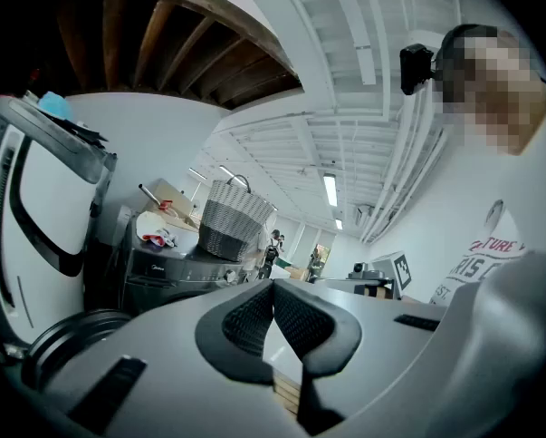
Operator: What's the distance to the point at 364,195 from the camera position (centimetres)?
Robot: That's 250.5 centimetres.
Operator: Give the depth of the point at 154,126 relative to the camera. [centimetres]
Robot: About 102.8 centimetres.
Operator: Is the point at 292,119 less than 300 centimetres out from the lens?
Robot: Yes.
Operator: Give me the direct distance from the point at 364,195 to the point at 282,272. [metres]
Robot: Close to 2.634 metres.
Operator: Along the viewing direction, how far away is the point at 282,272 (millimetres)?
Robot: Somewhere near 3417 millimetres.
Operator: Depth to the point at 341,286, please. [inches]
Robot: It's roughly 6.8 inches from the lens.
